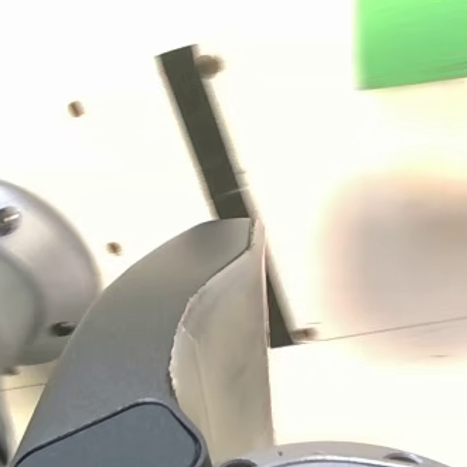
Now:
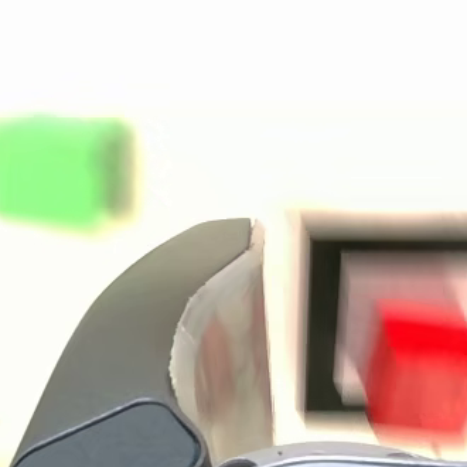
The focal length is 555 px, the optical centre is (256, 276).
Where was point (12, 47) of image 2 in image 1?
out of view
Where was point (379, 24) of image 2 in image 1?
out of view
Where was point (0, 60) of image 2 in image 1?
out of view
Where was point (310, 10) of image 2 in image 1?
out of view
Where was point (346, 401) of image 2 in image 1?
out of view
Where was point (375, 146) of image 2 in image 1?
out of view
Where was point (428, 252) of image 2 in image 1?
out of view
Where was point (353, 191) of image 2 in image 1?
out of view
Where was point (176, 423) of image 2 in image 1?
on the gripper
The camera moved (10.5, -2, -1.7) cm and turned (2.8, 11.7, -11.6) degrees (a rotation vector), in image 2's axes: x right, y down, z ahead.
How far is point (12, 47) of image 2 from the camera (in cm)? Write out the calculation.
Same point in image 1: out of view, so can't triangulate
Depth by eye ≈ 19.9 cm
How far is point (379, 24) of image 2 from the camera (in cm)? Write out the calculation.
Same point in image 1: out of view, so can't triangulate
Depth by eye ≈ 18.9 cm
